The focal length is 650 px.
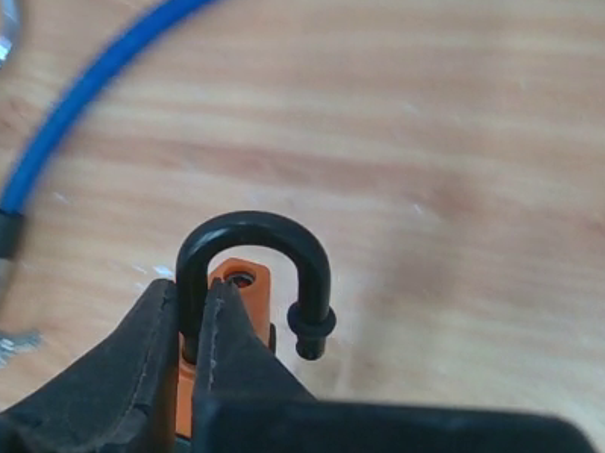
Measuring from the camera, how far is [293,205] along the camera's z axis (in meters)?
0.279

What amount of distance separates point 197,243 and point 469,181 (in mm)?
158

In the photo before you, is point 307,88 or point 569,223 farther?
point 307,88

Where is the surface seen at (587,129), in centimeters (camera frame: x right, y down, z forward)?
(10.1, -3.5, 24.9)

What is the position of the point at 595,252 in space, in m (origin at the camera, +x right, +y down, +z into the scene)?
(0.102, 0.009, 0.247)

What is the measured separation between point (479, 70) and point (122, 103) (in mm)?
161

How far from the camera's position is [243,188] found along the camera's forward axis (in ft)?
0.935

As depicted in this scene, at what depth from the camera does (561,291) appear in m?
0.249

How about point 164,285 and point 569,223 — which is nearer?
point 164,285

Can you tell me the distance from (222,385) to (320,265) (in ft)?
0.178

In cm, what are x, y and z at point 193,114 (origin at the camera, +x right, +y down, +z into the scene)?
(-5.1, -5.1, 29.4)

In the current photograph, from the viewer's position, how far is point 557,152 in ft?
0.826

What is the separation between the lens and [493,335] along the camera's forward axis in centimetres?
25.4

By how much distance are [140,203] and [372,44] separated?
12.5 centimetres

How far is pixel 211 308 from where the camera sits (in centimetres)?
12.0

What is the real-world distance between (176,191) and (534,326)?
0.515ft

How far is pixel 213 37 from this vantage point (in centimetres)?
29.3

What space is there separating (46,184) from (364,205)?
16.1 cm

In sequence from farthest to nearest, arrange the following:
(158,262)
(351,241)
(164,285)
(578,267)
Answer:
(158,262)
(351,241)
(578,267)
(164,285)

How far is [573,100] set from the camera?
0.251 m

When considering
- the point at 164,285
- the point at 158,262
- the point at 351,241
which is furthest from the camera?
the point at 158,262

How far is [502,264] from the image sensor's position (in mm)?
255
